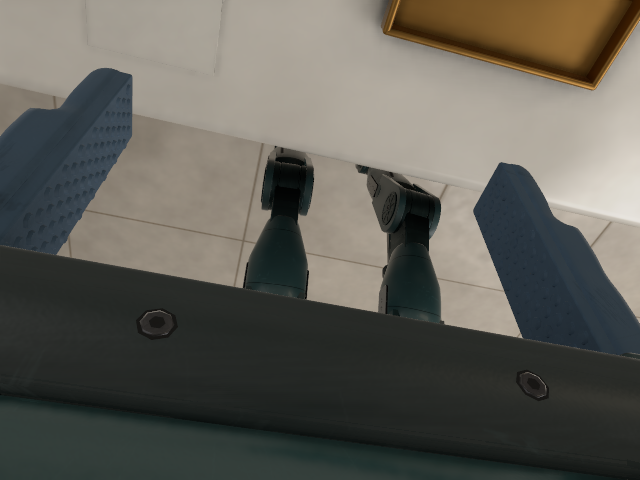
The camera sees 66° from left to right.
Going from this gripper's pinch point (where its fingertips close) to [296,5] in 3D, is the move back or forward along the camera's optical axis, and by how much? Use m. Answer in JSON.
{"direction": "forward", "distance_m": 0.217}

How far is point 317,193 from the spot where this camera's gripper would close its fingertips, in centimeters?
144.9

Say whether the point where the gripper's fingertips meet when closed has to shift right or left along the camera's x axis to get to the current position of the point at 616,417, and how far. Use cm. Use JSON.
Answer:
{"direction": "right", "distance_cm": 4.1}

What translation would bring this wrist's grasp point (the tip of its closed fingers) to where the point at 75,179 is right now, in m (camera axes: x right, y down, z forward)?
(-0.054, 0.015, -0.043)

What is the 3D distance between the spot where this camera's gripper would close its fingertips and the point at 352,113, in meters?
0.29

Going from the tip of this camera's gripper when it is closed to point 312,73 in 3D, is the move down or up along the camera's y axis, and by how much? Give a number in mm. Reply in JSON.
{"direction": "up", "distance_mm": 109}

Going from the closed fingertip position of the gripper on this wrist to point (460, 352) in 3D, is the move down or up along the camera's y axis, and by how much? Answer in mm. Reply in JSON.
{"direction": "down", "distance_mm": 44}

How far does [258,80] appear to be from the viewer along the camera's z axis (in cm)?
40.5

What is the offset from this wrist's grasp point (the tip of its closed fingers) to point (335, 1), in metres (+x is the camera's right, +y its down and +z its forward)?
(0.012, -0.150, 0.215)

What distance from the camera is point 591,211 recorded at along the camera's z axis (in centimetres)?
49.1

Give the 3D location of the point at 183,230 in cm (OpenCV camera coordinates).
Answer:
(-47.5, -3.3, 169.9)

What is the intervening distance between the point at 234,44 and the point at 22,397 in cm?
37.8

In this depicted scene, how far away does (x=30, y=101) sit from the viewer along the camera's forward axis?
1.40m

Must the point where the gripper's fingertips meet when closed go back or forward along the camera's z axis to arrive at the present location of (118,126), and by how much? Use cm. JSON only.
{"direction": "back", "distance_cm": 1.9}

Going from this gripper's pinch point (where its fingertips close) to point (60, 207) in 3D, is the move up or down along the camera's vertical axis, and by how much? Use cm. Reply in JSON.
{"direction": "down", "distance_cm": 2.1}

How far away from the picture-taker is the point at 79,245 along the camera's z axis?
1.75 meters

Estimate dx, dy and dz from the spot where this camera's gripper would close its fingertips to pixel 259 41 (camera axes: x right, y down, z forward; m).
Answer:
(-0.047, -0.128, 0.235)

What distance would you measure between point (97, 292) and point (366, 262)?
174.2 cm

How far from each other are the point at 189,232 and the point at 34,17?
4.457 ft

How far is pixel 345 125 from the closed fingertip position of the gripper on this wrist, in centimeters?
29.1
